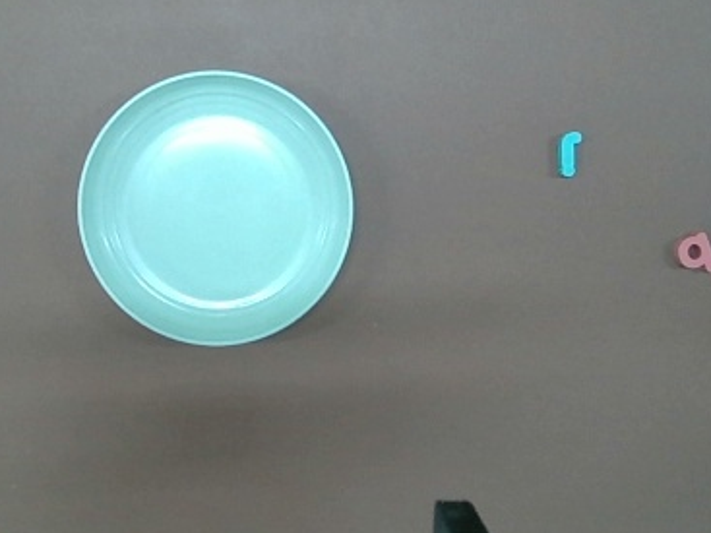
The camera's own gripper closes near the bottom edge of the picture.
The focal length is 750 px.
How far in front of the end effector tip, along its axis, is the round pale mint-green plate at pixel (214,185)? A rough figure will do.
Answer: 16 in from the fingertips.
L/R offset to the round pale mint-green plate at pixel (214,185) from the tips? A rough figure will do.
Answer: Around 1 in to the left.
